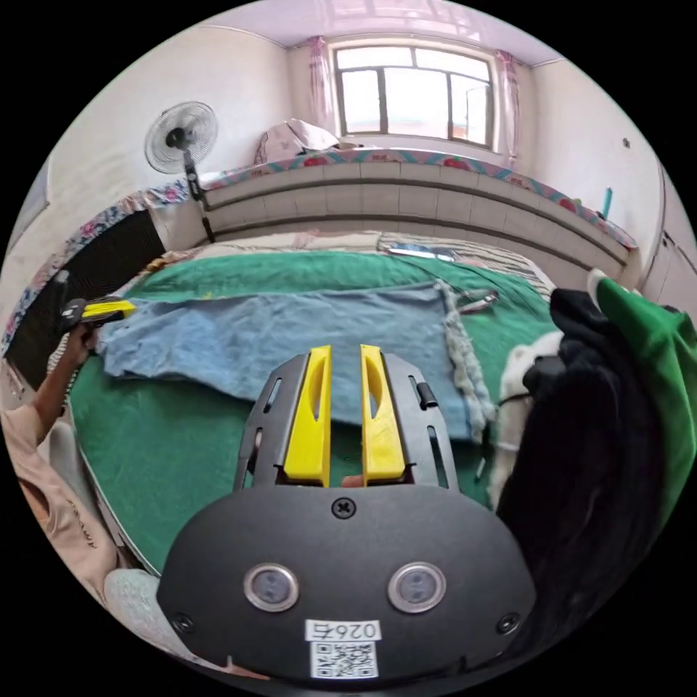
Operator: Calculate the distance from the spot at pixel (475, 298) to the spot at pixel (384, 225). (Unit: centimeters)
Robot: 116 centimeters
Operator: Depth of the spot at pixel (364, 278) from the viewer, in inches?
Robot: 19 inches
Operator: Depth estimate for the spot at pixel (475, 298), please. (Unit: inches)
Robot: 16 inches
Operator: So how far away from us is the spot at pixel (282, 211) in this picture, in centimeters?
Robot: 130 centimeters
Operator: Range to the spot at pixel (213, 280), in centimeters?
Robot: 57 centimeters
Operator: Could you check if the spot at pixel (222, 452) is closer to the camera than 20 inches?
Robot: yep
